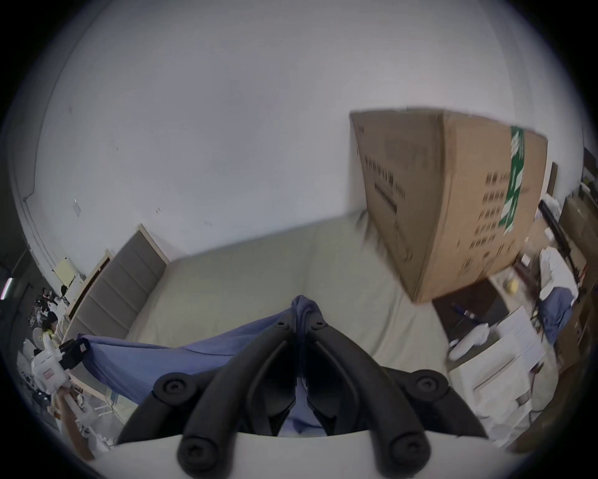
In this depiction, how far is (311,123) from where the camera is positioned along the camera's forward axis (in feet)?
2.266

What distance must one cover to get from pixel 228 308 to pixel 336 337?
69.1 centimetres

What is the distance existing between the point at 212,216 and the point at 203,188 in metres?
0.183

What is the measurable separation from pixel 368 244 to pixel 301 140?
555 mm

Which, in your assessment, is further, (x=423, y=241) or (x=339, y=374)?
(x=423, y=241)

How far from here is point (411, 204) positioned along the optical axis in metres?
0.373

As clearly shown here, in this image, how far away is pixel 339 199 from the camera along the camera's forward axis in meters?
0.909

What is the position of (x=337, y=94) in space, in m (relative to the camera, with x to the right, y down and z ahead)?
(0.170, -0.639, 0.596)

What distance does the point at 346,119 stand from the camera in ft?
2.190

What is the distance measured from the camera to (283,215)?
3.188 ft

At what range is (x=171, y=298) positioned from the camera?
0.807m

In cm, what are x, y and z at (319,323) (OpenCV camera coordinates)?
(1.1, 4.6, 9.1)

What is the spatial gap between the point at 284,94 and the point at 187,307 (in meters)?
1.084

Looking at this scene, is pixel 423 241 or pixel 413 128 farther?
pixel 423 241

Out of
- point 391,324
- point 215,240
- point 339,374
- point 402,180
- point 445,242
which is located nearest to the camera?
point 339,374

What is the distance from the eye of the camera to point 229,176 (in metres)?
0.841

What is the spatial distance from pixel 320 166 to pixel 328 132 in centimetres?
17.4

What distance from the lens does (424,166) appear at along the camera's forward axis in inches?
10.52

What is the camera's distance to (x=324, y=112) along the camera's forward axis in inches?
25.72

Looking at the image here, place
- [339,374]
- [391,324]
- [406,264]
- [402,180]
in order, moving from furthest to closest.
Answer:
[406,264], [391,324], [402,180], [339,374]

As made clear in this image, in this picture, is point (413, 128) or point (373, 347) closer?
point (413, 128)

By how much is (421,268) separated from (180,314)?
98.2cm

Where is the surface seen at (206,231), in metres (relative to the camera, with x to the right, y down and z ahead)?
(-0.598, -0.051, 1.044)
